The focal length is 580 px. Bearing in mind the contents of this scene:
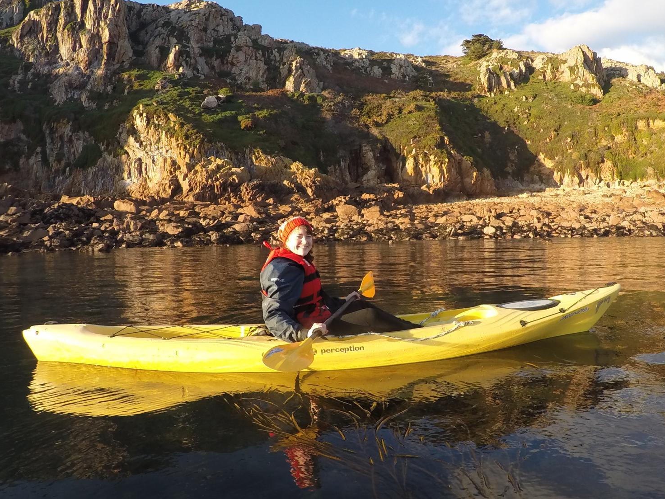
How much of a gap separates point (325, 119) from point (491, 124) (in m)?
15.4

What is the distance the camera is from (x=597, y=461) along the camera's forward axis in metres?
3.88

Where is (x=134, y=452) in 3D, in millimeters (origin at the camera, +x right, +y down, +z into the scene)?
(-1490, 1545, 4632)

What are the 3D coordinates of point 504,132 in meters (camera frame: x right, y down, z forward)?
(14.34, -9.73, 46.95)

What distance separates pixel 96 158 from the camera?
112 feet

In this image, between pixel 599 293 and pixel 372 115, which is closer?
pixel 599 293

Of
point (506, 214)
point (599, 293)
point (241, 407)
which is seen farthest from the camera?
point (506, 214)

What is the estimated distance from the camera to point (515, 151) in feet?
149

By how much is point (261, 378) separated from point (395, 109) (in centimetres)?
3994

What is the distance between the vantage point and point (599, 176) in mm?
42103

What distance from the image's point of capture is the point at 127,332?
23.1ft

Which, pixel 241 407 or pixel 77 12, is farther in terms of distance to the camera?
pixel 77 12

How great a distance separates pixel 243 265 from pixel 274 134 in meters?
20.9

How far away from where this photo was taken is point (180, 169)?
3170cm

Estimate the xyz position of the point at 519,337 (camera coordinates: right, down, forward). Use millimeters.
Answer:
(2190, 1022, 6610)

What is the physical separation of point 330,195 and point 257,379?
2690 cm

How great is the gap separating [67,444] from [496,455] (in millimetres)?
3351

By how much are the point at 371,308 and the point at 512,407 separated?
1868 millimetres

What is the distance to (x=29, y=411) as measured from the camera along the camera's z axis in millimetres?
5663

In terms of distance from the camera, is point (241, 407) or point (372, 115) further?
point (372, 115)

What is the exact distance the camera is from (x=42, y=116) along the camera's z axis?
3609cm

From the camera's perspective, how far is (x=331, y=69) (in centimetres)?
5213

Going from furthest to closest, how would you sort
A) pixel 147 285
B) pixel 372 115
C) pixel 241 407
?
pixel 372 115, pixel 147 285, pixel 241 407
